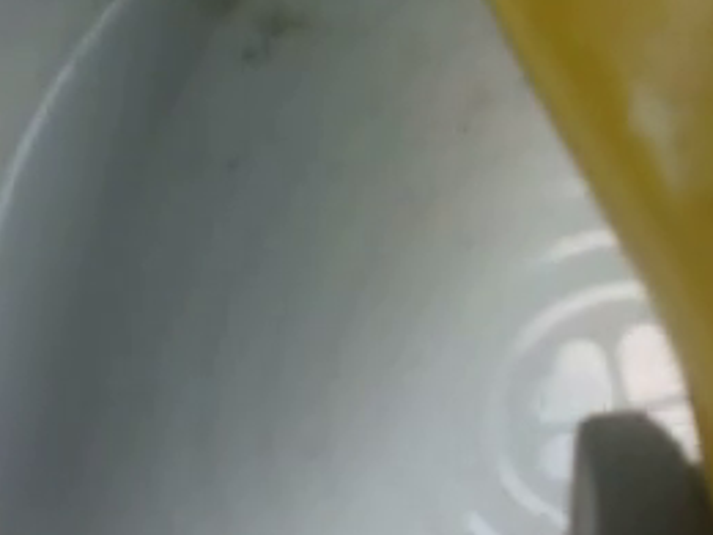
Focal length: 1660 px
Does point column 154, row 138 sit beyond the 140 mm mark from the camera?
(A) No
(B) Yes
(B)
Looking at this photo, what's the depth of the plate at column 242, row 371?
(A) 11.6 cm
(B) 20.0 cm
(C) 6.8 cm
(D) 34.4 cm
(B)
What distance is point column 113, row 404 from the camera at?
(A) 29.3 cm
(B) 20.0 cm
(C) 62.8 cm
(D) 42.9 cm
(B)
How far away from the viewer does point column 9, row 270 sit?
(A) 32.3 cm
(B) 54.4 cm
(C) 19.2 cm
(C)
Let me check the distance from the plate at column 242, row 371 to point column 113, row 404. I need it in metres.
0.016 m
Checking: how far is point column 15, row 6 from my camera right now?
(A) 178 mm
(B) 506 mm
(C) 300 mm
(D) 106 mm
(A)
